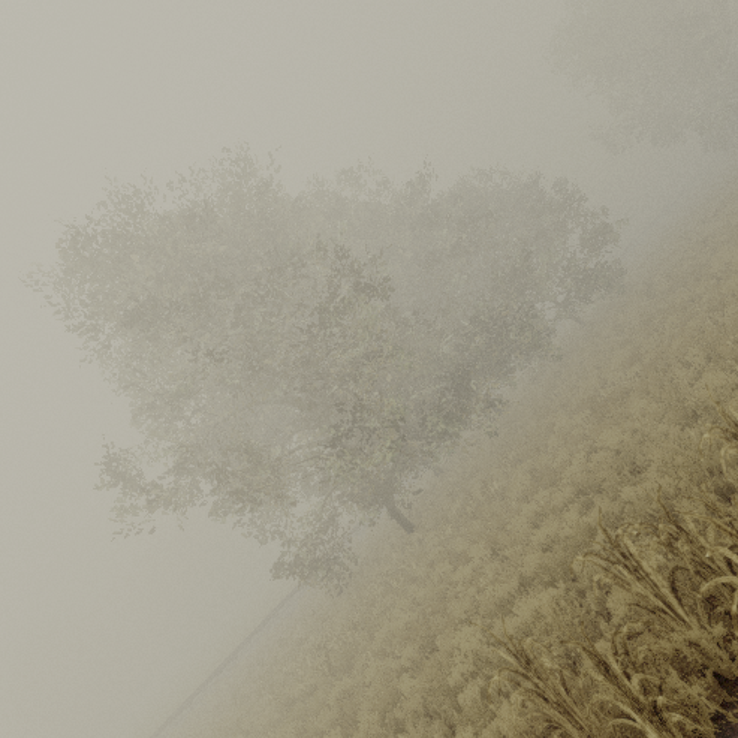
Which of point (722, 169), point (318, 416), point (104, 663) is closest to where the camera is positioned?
point (318, 416)

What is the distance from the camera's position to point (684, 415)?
380 inches

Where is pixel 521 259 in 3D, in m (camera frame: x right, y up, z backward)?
(7.03, 5.07, -22.84)

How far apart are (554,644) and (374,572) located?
39.3 feet

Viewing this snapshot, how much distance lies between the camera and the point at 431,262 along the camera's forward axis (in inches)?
971

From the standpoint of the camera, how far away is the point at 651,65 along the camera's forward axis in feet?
104

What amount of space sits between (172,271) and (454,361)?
12.3m

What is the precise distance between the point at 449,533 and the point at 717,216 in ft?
72.6

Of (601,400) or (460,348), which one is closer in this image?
(601,400)

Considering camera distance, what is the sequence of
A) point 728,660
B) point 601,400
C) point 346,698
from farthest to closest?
point 601,400
point 346,698
point 728,660

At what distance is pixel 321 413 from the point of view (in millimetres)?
20772

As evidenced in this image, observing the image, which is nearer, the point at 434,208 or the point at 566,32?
the point at 434,208

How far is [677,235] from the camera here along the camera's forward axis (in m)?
32.1

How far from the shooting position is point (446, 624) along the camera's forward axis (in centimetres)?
972

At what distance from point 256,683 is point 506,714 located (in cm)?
1609

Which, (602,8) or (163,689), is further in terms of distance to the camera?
(163,689)

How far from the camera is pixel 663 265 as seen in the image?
25.5m

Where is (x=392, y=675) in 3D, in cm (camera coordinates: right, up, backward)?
(45, -601, -933)

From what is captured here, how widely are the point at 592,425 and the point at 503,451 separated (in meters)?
4.71
